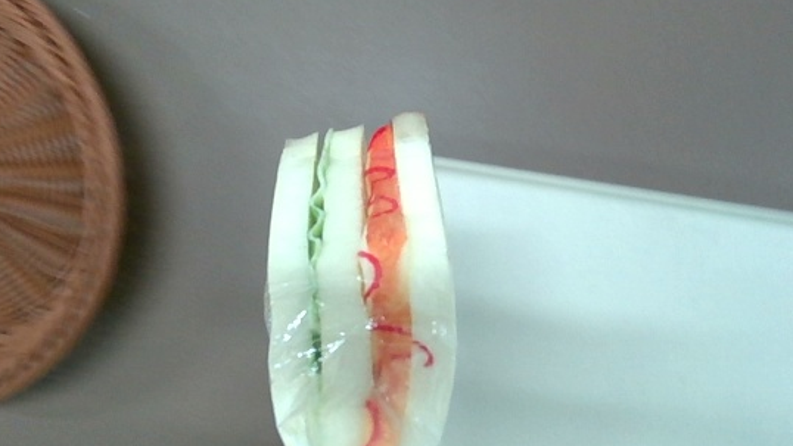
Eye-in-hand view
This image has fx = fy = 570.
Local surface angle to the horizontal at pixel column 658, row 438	0°
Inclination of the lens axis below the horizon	87°
